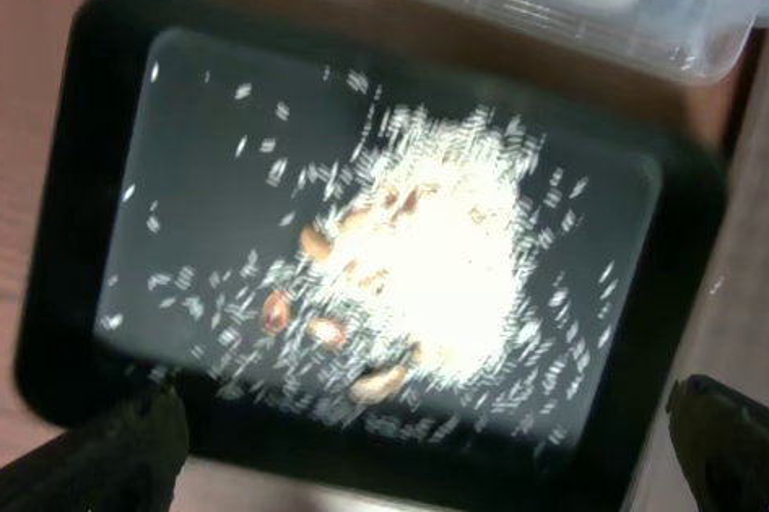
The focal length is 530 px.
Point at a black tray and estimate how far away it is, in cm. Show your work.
Location: (165, 51)
Endpoints: (46, 192), (679, 333)
Span in the image = √((679 − 46)² + (333 − 192)²) = 649 px
Actual span ≈ 27.9 cm
Distance = focal length × actual span ÷ span in the image = 530 × 27.9 ÷ 649 = 22.8 cm
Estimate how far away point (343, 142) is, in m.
0.246
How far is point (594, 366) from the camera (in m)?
0.268
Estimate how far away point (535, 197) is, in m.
0.253
